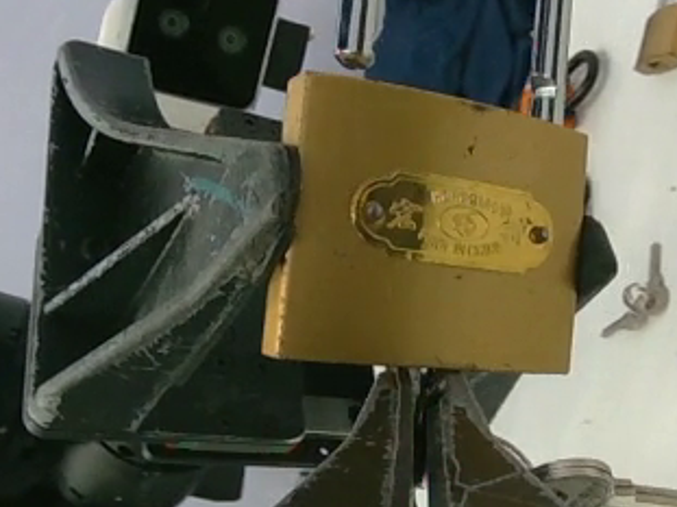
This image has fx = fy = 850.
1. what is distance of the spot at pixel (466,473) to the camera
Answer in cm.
9 cm.
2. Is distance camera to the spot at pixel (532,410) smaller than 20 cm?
No.
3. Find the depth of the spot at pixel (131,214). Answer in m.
0.19 m.
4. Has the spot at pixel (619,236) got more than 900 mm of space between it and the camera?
No.
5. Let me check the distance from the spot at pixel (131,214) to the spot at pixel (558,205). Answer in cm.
9 cm.
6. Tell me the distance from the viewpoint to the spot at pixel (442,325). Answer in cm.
14 cm.
